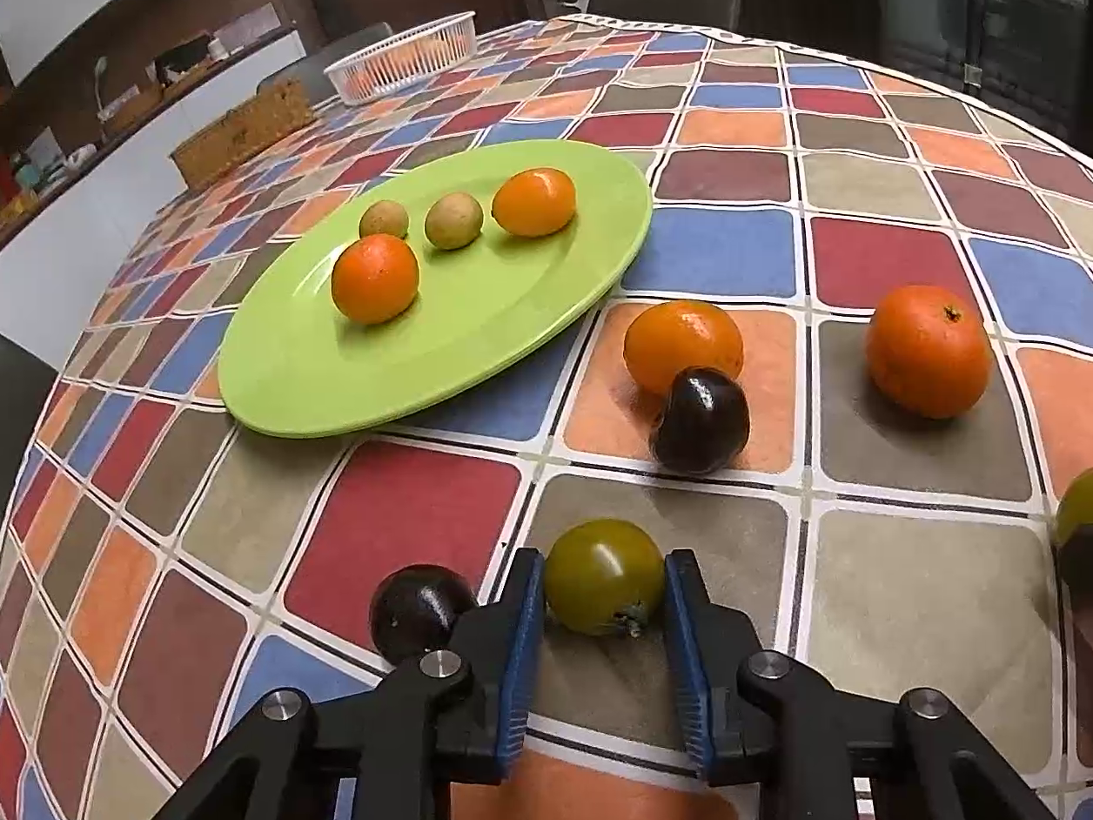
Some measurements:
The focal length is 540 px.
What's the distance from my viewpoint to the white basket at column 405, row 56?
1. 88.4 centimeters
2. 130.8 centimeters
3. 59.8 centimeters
3.
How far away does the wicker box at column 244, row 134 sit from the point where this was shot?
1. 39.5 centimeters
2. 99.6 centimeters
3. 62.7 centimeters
3.
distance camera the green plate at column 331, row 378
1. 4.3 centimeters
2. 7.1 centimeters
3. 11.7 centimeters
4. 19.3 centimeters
4.
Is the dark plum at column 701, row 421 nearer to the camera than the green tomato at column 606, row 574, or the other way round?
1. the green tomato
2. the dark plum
1.
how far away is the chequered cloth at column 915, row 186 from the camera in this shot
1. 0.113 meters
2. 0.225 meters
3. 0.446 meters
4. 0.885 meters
2.
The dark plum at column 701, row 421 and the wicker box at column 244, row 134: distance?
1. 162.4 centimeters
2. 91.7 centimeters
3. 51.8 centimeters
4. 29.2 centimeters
2.
